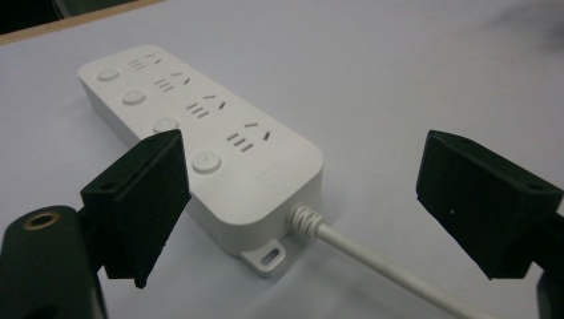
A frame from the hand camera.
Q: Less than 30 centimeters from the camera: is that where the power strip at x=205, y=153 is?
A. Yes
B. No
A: A
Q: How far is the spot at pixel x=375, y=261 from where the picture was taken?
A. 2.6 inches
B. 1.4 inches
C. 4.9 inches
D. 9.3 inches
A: C
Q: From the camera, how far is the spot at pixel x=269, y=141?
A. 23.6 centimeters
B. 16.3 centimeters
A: B
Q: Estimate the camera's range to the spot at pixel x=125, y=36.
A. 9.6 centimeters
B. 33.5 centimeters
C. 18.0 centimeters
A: B
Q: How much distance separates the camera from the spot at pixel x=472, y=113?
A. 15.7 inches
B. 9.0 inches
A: B
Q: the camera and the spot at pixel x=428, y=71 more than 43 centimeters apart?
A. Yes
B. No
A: B
